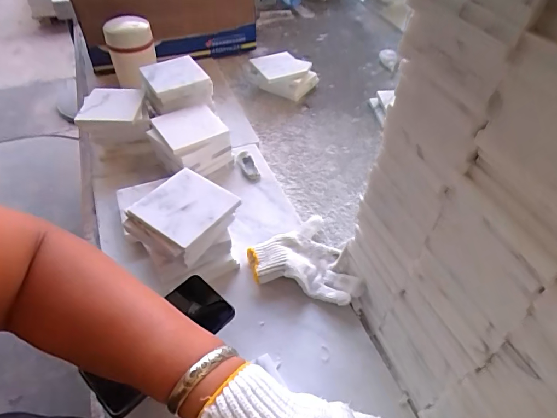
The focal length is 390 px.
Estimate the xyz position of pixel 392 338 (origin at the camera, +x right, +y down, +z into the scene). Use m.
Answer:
(0.138, 0.157, 0.476)

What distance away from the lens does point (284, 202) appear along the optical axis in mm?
670

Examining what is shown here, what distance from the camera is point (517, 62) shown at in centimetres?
23.2

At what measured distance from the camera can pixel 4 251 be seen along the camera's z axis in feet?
0.982

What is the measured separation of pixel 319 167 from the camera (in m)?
0.755

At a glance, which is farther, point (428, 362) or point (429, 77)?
point (428, 362)

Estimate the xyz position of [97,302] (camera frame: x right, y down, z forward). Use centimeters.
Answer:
(-13.0, 6.7, 28.3)

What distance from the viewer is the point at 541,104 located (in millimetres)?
233

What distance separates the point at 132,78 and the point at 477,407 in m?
0.830

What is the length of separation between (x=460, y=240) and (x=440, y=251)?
0.027 meters

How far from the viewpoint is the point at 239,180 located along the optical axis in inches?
27.81

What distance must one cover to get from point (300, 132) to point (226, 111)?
0.545 feet

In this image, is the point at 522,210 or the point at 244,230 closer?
the point at 522,210

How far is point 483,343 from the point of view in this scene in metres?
0.331

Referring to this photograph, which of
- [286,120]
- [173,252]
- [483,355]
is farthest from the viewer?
[286,120]

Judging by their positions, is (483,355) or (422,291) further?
(422,291)

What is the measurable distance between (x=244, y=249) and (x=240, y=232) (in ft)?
0.111

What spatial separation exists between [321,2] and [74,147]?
4.720ft

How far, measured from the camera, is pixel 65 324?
294mm

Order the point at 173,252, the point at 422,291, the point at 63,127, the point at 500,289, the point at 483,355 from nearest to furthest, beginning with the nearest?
the point at 500,289 < the point at 483,355 < the point at 422,291 < the point at 173,252 < the point at 63,127

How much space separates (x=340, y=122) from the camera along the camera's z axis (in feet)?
2.827

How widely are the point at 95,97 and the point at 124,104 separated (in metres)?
0.066

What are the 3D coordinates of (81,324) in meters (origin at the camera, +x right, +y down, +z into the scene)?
(-0.144, 0.084, 0.288)
